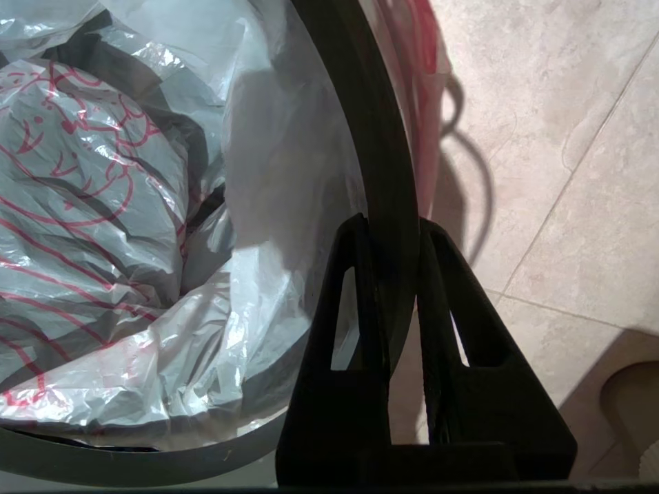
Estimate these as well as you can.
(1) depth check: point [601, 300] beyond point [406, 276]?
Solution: yes
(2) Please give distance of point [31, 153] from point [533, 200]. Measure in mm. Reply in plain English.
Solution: About 423 mm apart.
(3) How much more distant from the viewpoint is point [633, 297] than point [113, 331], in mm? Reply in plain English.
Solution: by 292 mm
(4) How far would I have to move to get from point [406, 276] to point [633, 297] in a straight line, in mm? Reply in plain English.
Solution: Straight line: 528 mm.
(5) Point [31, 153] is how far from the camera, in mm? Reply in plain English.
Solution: 235 mm or so.
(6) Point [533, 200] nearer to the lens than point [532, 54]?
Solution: no
